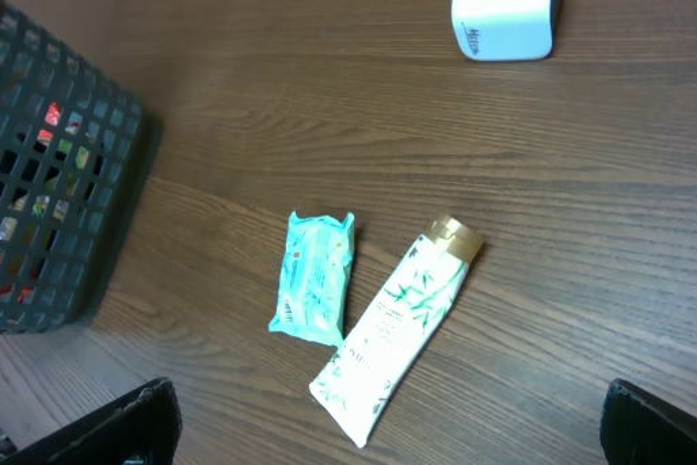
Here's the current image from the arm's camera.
Q1. Should I advise someone starting from the teal packet @ (317, 258) to search to the left in the image for the gold cap @ (453, 236)?
A1. No

Q2. From the camera's view, a person staring at the teal packet @ (317, 258) hears 'look at the gold cap @ (453, 236)'. Which way do they turn, left or right?
A2. Right

